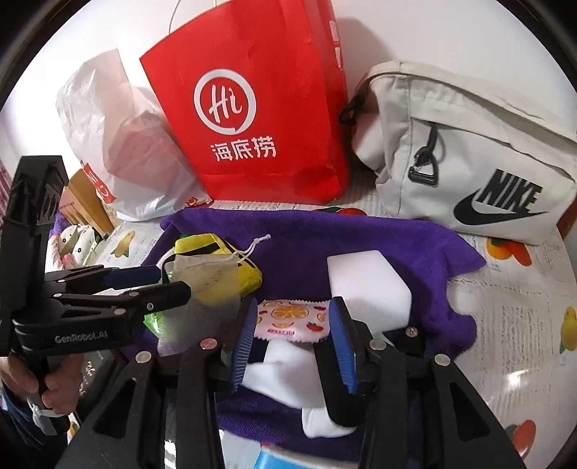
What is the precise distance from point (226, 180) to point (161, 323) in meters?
0.215

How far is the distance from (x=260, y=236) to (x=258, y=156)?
9.8cm

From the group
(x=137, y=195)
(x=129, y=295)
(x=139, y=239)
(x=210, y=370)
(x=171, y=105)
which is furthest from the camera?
(x=139, y=239)

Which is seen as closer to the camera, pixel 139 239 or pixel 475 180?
pixel 475 180

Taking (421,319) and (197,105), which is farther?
(197,105)

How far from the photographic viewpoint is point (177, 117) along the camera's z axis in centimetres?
23.4

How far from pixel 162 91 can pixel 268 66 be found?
0.159 m

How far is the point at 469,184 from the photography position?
16.4 cm

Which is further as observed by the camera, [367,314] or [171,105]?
[171,105]

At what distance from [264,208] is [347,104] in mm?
184

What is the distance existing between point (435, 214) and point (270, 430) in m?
0.254

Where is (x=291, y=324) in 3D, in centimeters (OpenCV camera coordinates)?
(-0.1, 5.5, 14.9)

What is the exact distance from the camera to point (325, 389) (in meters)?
0.094

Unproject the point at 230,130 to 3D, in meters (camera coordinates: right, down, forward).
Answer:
(-0.075, -0.137, 0.232)

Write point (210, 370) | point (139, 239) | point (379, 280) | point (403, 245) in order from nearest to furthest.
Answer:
point (210, 370), point (379, 280), point (403, 245), point (139, 239)

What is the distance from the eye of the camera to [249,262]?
0.224m

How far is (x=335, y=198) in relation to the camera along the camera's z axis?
277 millimetres

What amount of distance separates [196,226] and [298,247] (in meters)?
0.146

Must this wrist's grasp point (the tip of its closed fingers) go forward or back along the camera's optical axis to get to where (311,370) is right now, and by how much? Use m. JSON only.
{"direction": "back", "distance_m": 0.019}

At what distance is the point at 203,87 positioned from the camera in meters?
0.190

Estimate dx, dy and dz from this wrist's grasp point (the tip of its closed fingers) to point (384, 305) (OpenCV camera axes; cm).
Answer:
(5.7, 0.2, 0.1)

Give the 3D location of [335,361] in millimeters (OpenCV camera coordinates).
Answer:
(24, 65, 110)

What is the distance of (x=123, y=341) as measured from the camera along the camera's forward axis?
86 millimetres

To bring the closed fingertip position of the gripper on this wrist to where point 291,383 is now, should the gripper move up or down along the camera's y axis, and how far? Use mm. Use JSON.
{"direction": "down", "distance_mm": 40}

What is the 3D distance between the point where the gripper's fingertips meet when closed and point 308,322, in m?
0.029

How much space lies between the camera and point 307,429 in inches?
4.05

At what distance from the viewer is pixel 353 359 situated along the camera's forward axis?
0.071 m
